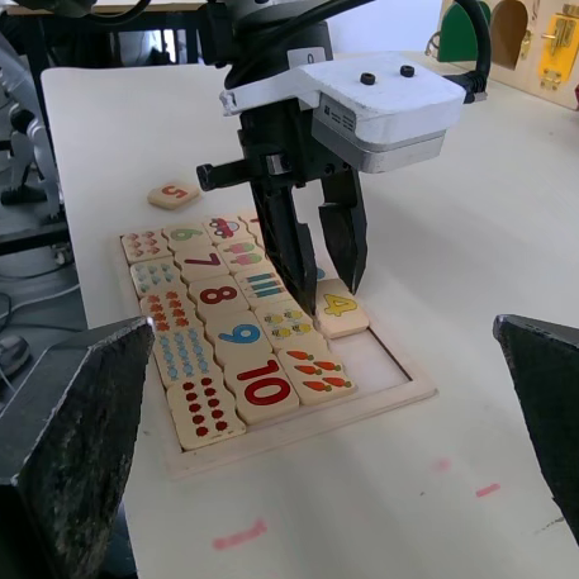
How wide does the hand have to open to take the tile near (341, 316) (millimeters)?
24 mm
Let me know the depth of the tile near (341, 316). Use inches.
10.7 in
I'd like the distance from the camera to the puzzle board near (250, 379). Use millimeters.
236 mm
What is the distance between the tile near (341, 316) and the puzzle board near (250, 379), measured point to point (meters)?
0.068 m
